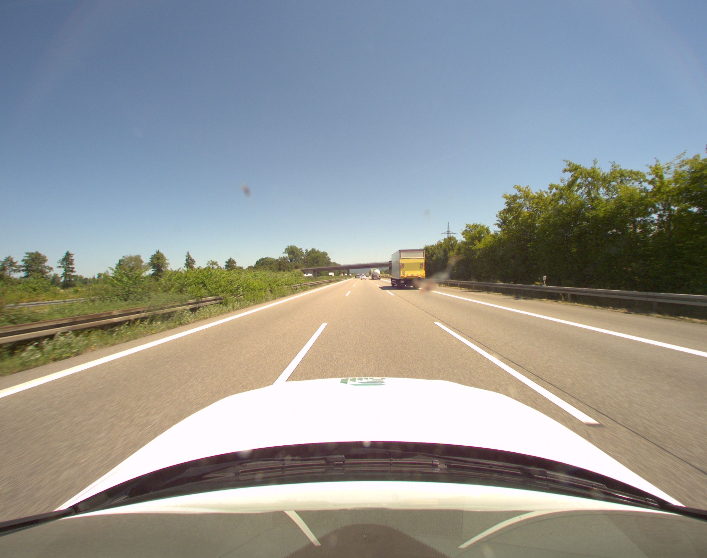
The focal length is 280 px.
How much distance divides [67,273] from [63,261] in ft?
11.5

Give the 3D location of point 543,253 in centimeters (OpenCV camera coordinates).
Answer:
(1229, -161, 1776)

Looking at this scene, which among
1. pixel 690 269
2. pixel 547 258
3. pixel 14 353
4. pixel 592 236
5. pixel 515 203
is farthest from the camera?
pixel 515 203

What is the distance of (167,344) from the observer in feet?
20.8

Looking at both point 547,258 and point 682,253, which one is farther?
point 547,258

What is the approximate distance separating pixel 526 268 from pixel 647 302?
9.94m

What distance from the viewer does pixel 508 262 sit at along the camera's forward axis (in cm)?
2438

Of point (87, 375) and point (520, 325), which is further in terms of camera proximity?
point (520, 325)

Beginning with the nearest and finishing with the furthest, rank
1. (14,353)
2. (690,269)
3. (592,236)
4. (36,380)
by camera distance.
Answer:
(36,380) → (14,353) → (690,269) → (592,236)

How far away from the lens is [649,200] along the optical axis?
11533 mm

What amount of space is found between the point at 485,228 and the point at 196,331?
31620mm

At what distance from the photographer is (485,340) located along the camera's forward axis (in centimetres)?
623

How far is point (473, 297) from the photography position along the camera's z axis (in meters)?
16.8

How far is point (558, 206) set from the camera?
1727cm

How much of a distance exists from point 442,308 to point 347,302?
5328 millimetres

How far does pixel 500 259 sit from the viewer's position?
25.3 m

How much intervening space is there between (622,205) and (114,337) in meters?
20.7

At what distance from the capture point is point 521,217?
67.6 ft

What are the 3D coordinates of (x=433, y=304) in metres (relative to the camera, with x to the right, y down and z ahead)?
(3.98, 1.23, 13.76)

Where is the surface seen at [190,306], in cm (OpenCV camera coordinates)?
(-588, 96, 1023)

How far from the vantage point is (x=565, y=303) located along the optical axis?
1292cm

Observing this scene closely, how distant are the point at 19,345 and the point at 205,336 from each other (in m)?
3.13

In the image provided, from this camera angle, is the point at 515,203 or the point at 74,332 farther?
the point at 515,203
